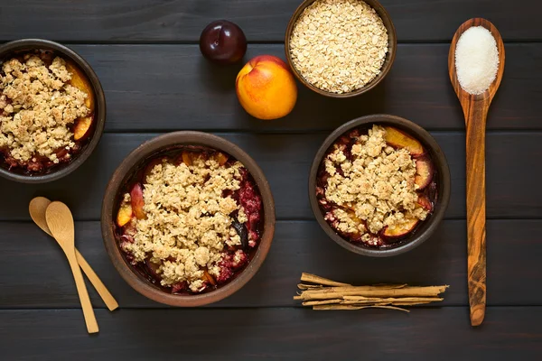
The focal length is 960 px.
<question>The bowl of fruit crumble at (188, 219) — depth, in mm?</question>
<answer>967 mm</answer>
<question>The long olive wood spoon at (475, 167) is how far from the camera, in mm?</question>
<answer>1040 mm</answer>
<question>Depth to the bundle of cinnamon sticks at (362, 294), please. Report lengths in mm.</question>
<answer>1046 mm</answer>
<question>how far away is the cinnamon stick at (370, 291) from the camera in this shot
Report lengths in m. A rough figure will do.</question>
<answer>1.05 m</answer>
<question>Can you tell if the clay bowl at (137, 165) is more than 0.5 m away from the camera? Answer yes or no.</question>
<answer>yes</answer>
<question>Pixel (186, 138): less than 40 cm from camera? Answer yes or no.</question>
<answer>no</answer>
